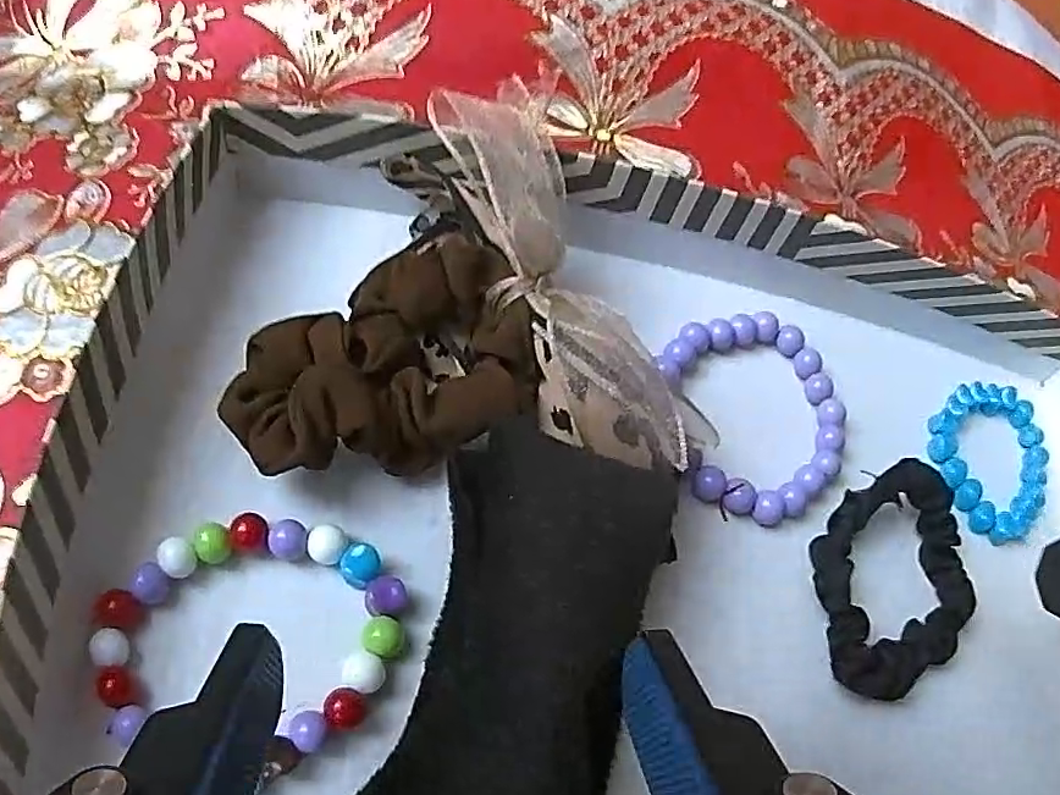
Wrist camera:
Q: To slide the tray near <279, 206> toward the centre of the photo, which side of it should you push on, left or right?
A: Left
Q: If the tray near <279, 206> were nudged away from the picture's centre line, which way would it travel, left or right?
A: Left
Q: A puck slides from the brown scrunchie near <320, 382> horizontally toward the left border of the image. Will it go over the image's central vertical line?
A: No
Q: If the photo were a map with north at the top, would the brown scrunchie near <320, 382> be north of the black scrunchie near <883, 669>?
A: Yes
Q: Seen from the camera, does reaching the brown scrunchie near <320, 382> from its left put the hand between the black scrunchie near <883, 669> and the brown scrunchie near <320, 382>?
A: No
